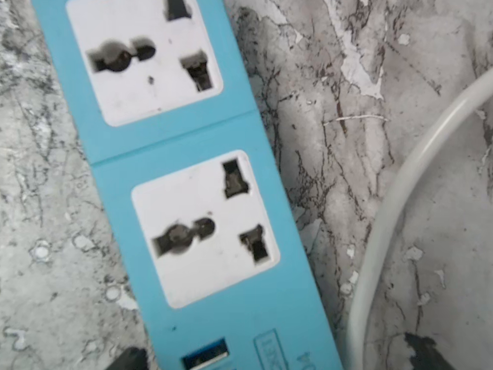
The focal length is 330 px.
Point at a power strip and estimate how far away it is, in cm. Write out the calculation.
Pixel: (130, 8)
Edges: (115, 236), (280, 180)
Size in the image = √((280 − 115)² + (236 − 180)²) = 174 px
Actual size ≈ 4.6 cm
Depth = focal length × actual size ÷ size in the image = 330 × 4.6 ÷ 174 = 8.7 cm
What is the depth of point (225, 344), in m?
0.090
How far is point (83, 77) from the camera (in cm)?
8.6
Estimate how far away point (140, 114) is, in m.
0.088
